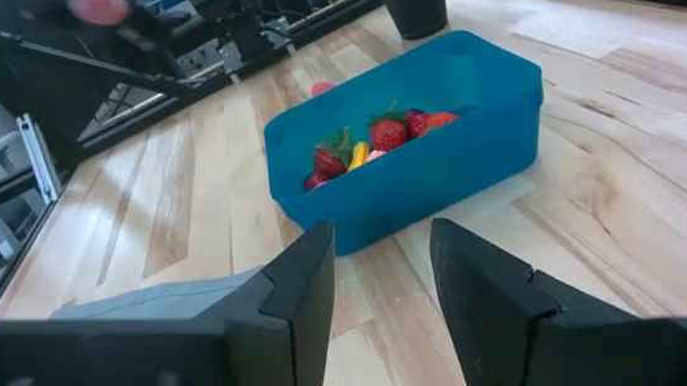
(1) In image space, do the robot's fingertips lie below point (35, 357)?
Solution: No.
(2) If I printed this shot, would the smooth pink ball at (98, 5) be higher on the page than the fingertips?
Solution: Yes.
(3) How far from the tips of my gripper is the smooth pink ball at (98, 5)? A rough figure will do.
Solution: 30 cm.
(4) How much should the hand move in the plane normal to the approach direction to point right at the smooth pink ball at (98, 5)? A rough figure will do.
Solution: 19 cm left, then 6 cm up.
